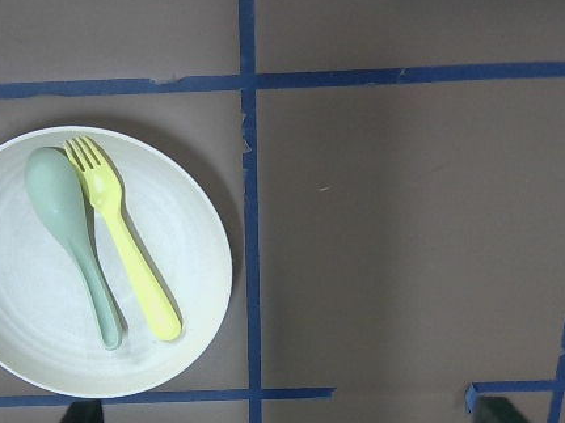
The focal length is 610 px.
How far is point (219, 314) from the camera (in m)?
0.438
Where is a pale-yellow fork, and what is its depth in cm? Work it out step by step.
Position in the image: (125, 254)
Opposite edges: (80, 137), (175, 339)
Span in pixels = sqrt((175 - 80)^2 + (339 - 137)^2) = 223 px
Real span ≈ 15.7 cm
Depth = focal length * real span / span in pixels = 610 * 15.7 / 223 = 42.9 cm
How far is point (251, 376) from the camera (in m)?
0.481
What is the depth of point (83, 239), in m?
0.425
